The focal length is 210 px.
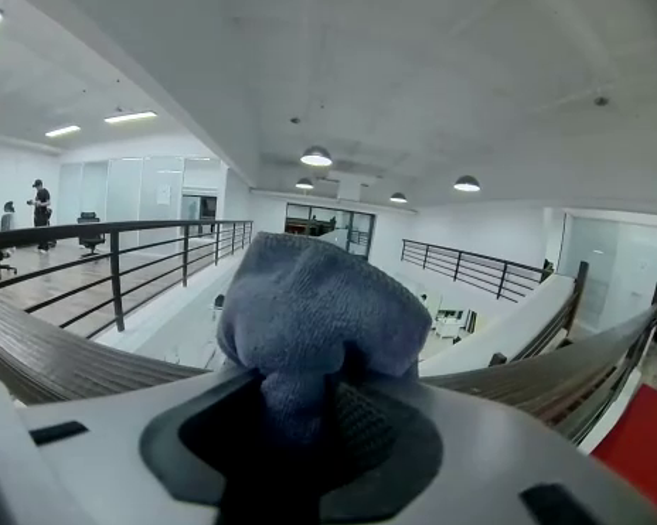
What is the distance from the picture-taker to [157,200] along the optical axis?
12.462ft

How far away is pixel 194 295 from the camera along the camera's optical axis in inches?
90.15

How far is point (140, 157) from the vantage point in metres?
3.498

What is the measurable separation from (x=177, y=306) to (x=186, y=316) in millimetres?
167

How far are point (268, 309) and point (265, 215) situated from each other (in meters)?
7.519

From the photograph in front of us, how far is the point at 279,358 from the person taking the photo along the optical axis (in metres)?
0.092

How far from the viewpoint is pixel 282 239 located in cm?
10.4

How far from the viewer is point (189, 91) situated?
149.9 cm

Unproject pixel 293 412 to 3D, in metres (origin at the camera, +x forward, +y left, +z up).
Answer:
(0.092, 0.015, -0.074)

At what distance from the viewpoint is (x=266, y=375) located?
9.3 cm

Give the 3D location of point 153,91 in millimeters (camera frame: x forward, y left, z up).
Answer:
(1152, 1440, 1517)

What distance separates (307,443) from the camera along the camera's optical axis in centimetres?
9.2

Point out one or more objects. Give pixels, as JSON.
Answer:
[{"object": "cloth", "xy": [323, 306]}, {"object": "handrail", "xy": [21, 345]}]

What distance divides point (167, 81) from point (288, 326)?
2.320m
